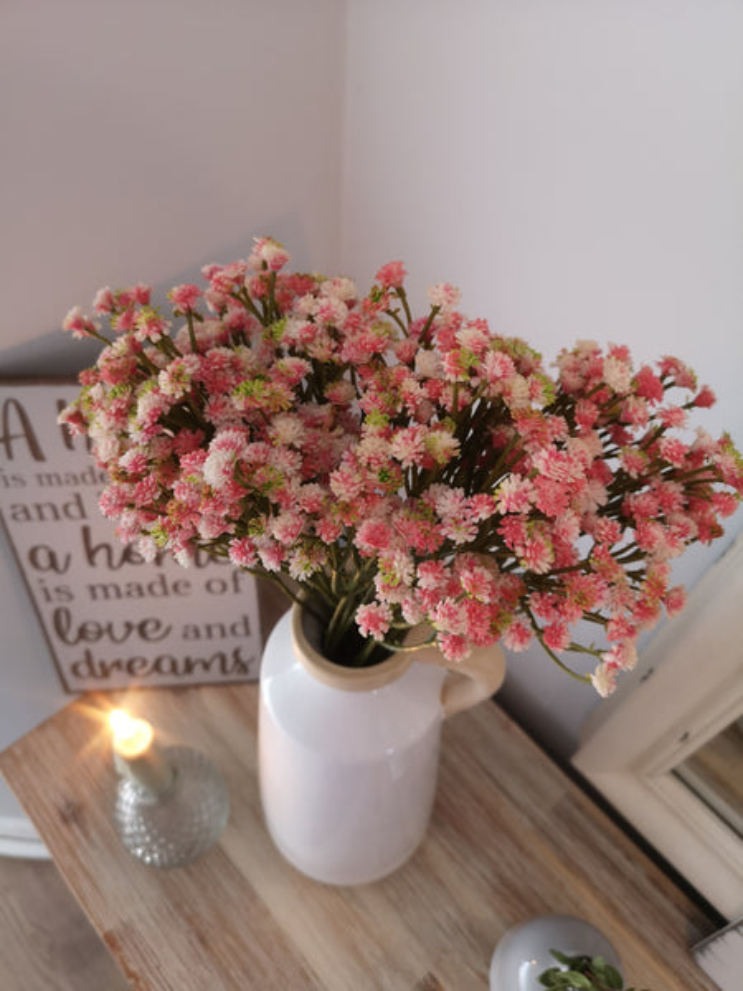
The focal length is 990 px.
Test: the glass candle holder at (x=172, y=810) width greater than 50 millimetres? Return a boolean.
True
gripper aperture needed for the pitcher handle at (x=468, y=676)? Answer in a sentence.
To fit around the pitcher handle at (x=468, y=676), the fingers should spread 35 millimetres.
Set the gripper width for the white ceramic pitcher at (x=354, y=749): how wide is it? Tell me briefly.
The white ceramic pitcher at (x=354, y=749) is roughly 135 millimetres across.
